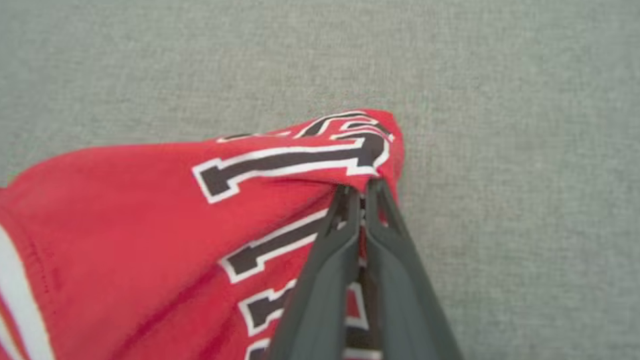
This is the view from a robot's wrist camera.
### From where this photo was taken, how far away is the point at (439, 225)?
13.1cm or so.

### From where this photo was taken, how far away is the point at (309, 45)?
17.0cm or so.

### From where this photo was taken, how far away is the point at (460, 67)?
15.4cm or so.

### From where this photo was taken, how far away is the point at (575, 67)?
14.6cm or so.

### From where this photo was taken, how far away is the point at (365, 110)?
14.6cm or so.

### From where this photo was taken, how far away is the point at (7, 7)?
21.9cm or so.

